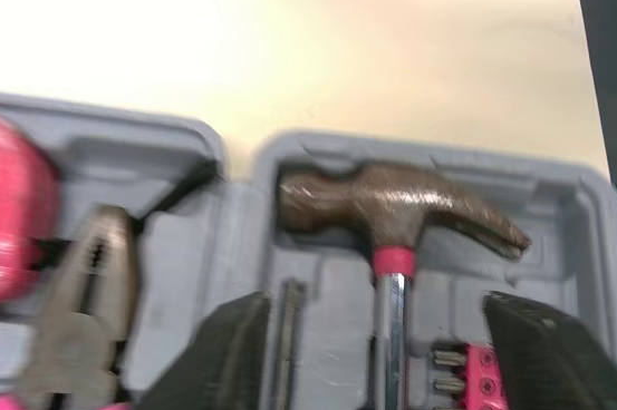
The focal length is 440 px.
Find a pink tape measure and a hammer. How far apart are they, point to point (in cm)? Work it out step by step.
Pink tape measure: pixel (7, 224), depth ≈ 12.1 cm
Hammer: pixel (394, 212), depth ≈ 13.4 cm
Gap across the image ≈ 11.0 cm
Depth gap = 13.4 − 12.1 = 1.3 cm
Straight-line distance = √(gap across the image² + depth gap²) = √(11.0² + 1.3²) = 11.1 cm
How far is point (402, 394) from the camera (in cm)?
12.2
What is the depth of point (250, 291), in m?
0.123
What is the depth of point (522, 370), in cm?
8.7
